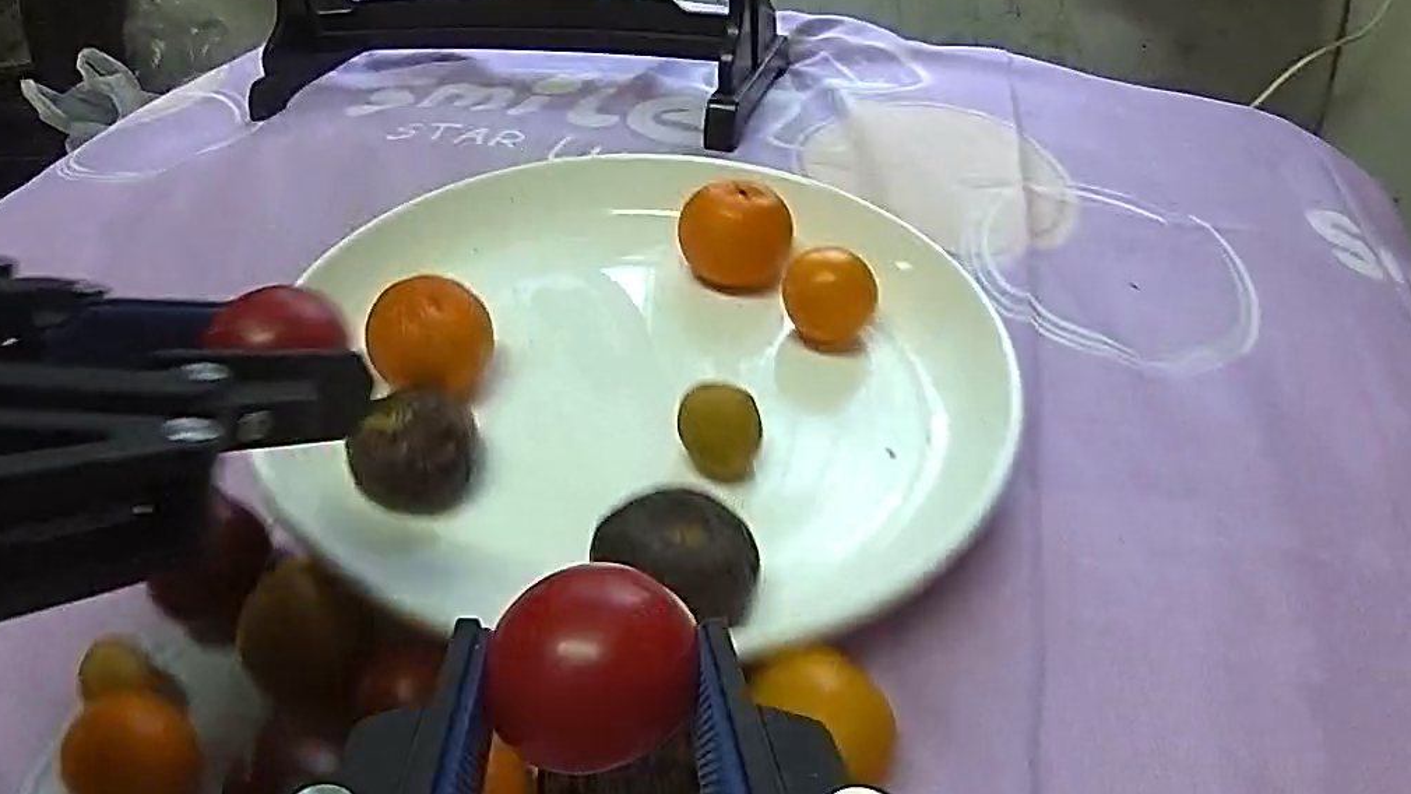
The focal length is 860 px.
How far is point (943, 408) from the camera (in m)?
0.27
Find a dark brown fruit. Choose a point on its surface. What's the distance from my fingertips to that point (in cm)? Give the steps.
Where the fingertips would meet: pixel (600, 665), depth ≈ 12.9 cm
Dark brown fruit: pixel (685, 538), depth ≈ 21.5 cm
Forward = object depth - fingertip depth = 21.5 - 12.9 = 8.6 cm
Right of the fingertips ≈ 2.2 cm
Down from the fingertips ≈ -0.9 cm
Distance = sqrt(forward^2 + right^2 + down^2) = sqrt(8.6^2 + 2.2^2 + (-0.9)^2) = 8.9 cm
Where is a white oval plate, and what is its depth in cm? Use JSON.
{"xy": [886, 456], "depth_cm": 26.6}
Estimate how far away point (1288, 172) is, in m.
0.39
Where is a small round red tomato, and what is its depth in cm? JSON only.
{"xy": [281, 318], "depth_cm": 16.6}
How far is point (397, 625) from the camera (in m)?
0.22
